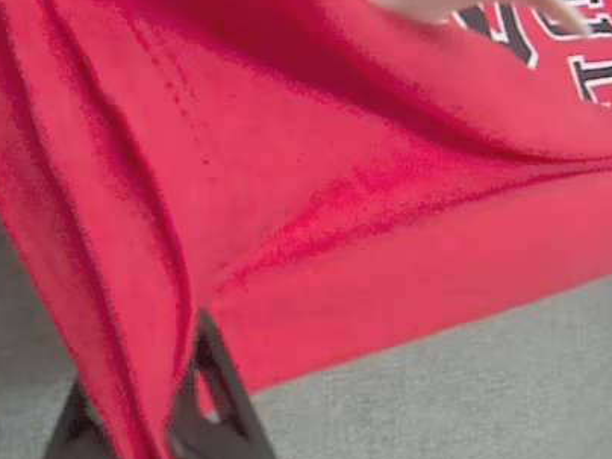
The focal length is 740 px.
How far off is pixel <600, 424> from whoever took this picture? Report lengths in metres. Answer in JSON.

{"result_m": 0.337}

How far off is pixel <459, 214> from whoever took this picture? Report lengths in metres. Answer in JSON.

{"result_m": 0.194}

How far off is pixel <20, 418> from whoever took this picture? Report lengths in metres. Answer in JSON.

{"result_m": 0.125}

